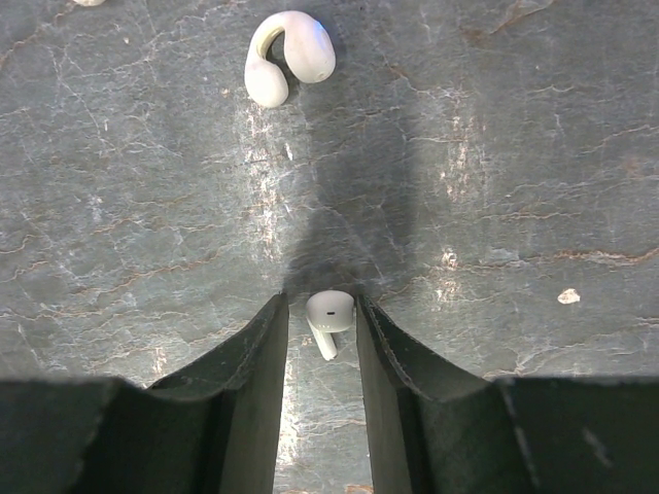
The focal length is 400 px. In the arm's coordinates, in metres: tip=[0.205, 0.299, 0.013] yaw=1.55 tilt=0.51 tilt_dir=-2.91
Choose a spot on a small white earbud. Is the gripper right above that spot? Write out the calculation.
Small white earbud: at (327, 308)
Spot straight below the gripper: (322, 303)
Error right in the picture ≈ 0.002 m
Error up in the picture ≈ -0.001 m
Picture right, in the arm's axes = (cos(yaw), sin(yaw)) = (cos(1.55), sin(1.55)) = (0.021, 1.000)
Picture up, in the arm's axes = (-sin(yaw), cos(yaw)) = (-1.000, 0.021)
Move = error right * picture right + error up * picture up = 0.002 * (0.021, 1.000) + (-0.001) * (-1.000, 0.021) = (0.001, 0.002) m
Goal = tip + move = (0.205, 0.299) + (0.001, 0.002) = (0.206, 0.301) m
Length of the move = sqrt(0.001^2 + 0.002^2) = 0.002 m
Lined up (within 0.02 m)? 0.002 < 0.02, so yes
